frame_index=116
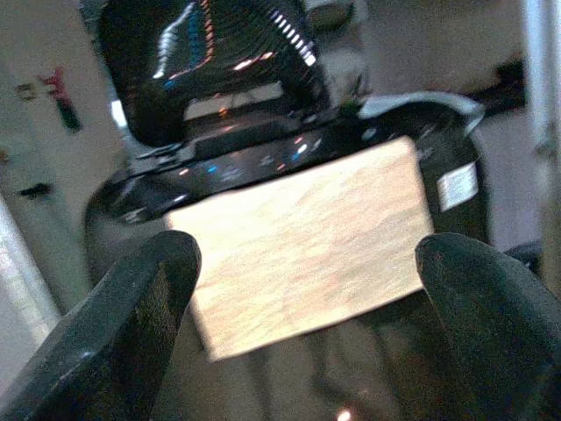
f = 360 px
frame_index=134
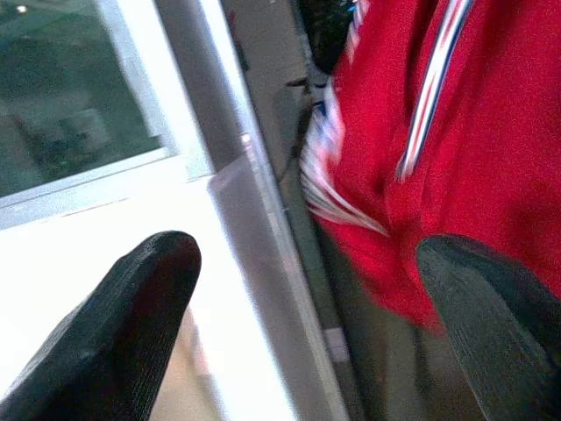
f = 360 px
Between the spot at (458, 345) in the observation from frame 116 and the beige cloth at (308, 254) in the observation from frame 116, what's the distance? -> 13.1 inches
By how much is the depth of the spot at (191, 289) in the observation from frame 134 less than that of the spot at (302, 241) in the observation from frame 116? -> 12.4 inches
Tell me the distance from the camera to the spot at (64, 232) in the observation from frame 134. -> 12.6 inches
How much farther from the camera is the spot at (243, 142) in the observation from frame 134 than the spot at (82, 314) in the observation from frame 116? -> 11.7 inches
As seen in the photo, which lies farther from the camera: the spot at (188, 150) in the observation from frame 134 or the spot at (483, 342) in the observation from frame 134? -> The spot at (188, 150) in the observation from frame 134
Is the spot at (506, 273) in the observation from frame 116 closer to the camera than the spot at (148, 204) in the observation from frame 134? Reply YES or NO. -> YES
